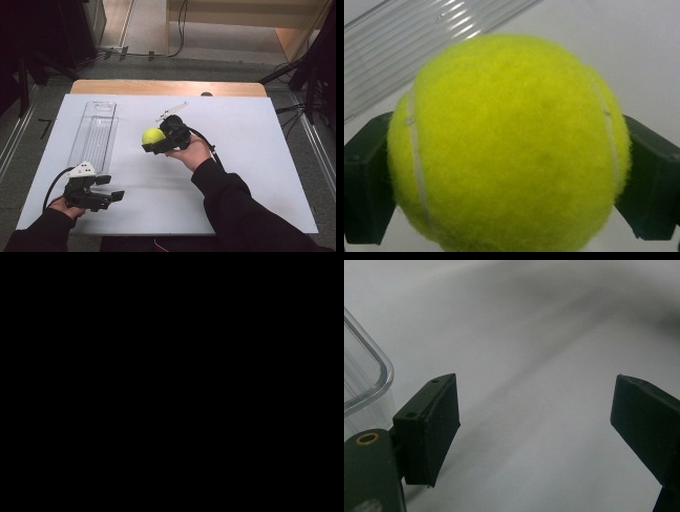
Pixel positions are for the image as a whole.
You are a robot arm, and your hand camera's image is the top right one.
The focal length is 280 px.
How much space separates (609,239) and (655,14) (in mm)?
178

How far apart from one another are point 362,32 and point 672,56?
272mm

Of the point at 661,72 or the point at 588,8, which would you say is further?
the point at 588,8

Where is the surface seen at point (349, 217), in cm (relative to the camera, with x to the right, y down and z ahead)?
(-4.2, 2.4, 6.6)

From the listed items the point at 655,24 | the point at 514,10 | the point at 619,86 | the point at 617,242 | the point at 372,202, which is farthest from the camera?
the point at 514,10

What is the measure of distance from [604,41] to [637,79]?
0.042m

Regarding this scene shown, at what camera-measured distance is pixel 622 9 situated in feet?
0.790

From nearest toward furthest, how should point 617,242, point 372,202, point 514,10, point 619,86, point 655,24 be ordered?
point 372,202
point 617,242
point 619,86
point 655,24
point 514,10

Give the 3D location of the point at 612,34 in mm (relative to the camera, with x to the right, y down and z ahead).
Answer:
(78, -72, 230)

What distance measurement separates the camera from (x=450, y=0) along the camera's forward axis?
0.871 feet

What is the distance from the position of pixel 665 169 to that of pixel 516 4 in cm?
22.0

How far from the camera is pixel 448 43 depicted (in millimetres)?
242

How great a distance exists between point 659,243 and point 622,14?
174 mm

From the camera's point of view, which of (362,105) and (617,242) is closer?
(617,242)

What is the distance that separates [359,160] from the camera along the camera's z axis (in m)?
0.063

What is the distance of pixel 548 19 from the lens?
24.5 centimetres

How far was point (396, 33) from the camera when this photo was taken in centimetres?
25.4

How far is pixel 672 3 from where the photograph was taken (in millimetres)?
237

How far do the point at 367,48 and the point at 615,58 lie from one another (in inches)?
8.62

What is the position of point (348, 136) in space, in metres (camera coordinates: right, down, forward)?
(-0.136, 0.008, 0.214)

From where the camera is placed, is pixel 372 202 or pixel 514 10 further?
pixel 514 10

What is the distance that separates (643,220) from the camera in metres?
0.079

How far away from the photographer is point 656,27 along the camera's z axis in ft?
0.750
